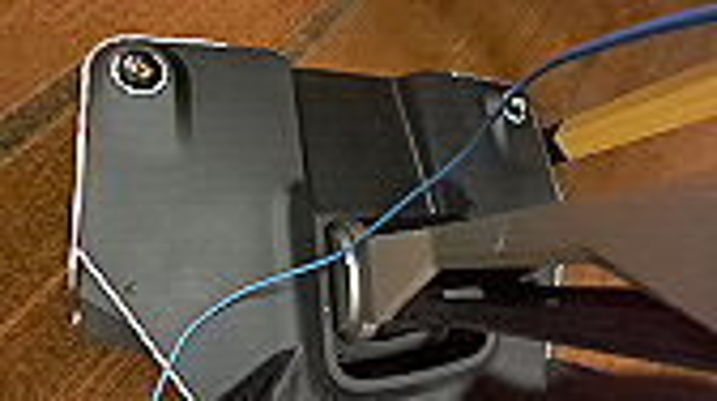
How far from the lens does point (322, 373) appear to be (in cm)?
38.2

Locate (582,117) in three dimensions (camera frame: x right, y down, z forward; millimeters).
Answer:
(628, -234, 1083)

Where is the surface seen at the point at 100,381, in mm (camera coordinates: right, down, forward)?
(-396, 278, 593)

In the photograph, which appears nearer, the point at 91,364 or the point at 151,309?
the point at 151,309

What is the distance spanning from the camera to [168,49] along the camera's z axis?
0.437 metres

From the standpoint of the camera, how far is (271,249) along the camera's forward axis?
0.408 meters

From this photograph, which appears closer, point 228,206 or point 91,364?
point 228,206

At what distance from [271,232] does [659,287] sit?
0.340 metres

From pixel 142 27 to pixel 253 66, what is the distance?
384 millimetres

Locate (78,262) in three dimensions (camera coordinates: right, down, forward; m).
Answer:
(-0.257, 0.057, 0.356)

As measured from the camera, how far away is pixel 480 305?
0.856ft

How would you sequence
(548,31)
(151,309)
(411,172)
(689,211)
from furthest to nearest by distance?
(548,31)
(411,172)
(151,309)
(689,211)

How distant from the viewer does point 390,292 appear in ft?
1.045

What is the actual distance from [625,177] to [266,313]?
1.256 meters

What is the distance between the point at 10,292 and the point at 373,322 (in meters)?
0.582

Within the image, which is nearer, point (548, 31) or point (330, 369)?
point (330, 369)

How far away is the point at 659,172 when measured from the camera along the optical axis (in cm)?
128.8

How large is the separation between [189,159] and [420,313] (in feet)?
0.932

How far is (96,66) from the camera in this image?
1.324ft

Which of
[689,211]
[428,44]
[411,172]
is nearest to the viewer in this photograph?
[689,211]

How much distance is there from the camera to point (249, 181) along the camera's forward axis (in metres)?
0.426

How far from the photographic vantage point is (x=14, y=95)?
2.011 feet

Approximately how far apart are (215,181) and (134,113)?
10.8cm
